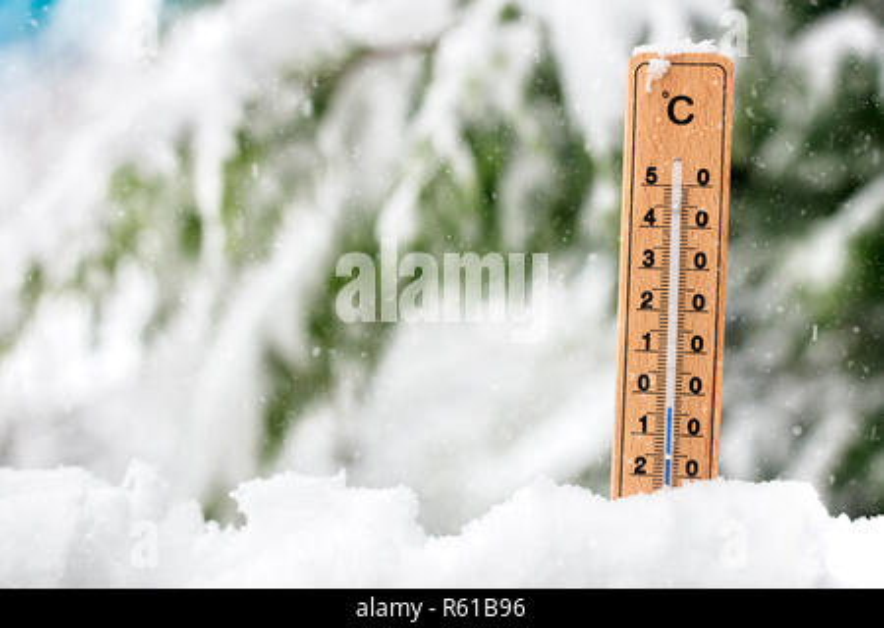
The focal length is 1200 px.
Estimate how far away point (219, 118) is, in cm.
51.2
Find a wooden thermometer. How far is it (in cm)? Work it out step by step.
Location: (670, 269)
Endpoints: (663, 485), (682, 53)
Size in the image = √((682 - 663)² + (485 - 53)²) = 432 px
Actual size ≈ 16.5 cm
Depth = focal length × actual size / size in the image = 1200 × 16.5 / 432 = 45.8 cm
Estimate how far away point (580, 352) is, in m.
0.51
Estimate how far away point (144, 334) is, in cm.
51.8
